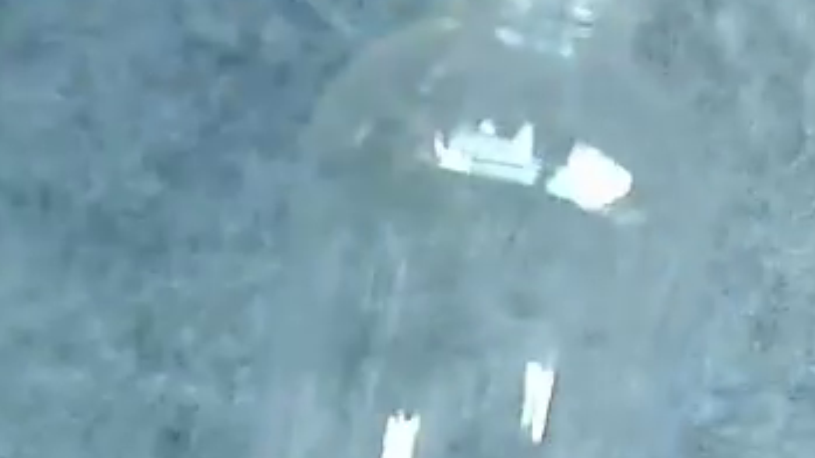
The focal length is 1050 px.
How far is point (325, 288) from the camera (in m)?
0.158
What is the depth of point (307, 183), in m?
0.155
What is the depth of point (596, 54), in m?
0.153
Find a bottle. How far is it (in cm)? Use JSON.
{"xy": [514, 199], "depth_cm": 14.8}
